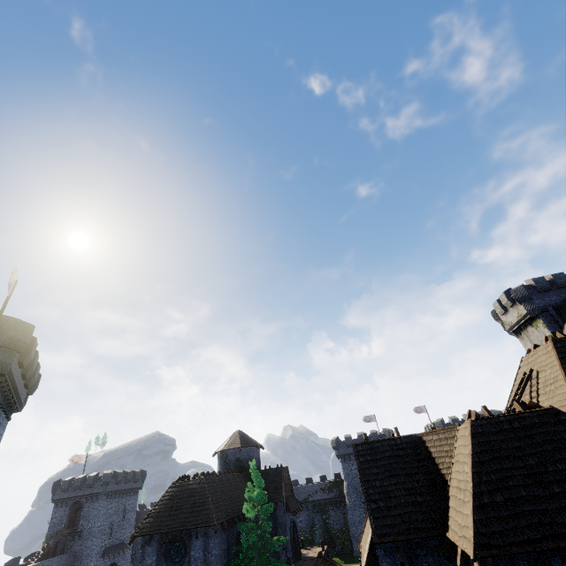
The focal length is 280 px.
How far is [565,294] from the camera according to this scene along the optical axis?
107ft

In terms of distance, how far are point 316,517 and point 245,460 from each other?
95.4 ft

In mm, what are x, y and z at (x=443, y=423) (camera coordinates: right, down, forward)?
(29884, 26097, 52688)

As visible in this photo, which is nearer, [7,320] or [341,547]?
[7,320]

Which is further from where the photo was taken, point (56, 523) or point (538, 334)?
point (56, 523)

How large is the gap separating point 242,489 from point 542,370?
96.9ft

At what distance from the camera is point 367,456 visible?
1302 cm

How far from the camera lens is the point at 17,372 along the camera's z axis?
1920 cm

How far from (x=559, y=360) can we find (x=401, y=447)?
8.25 m

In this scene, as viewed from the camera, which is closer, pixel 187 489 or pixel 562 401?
pixel 562 401

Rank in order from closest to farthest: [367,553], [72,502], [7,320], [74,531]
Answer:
[367,553] → [7,320] → [74,531] → [72,502]

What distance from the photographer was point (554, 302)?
3262 cm

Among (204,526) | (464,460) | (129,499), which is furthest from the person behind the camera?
(129,499)

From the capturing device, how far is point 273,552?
1158 inches

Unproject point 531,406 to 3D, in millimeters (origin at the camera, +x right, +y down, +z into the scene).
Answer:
(9546, 4731, 10852)

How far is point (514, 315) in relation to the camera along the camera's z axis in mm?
35875

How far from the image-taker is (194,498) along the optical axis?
2367cm

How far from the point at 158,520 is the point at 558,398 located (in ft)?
92.4

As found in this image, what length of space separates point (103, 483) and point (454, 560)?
60.4 metres

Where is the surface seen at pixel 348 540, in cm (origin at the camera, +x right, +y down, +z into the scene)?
(1161, 4543, 4988)

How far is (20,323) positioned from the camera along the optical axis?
698 inches

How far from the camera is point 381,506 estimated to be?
36.7ft

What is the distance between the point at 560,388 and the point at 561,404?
0.74 metres
